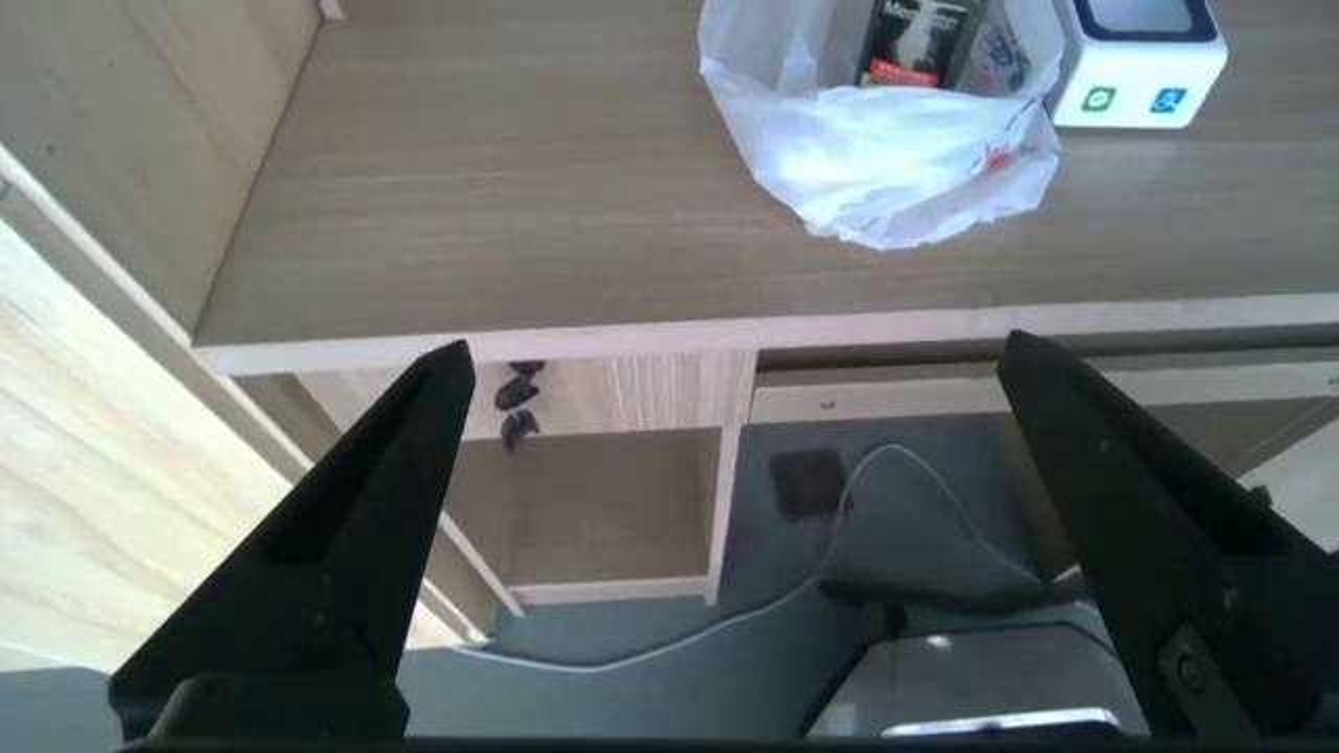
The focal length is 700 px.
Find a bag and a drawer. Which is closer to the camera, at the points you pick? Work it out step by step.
Bag: pixel (900, 164), depth ~ 37.0 cm
Drawer: pixel (639, 394), depth ~ 47.0 cm
Compare the depths: 37.0 < 47.0
Closer: bag
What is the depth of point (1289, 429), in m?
0.620
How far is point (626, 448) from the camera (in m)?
1.006
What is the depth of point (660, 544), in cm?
92.8
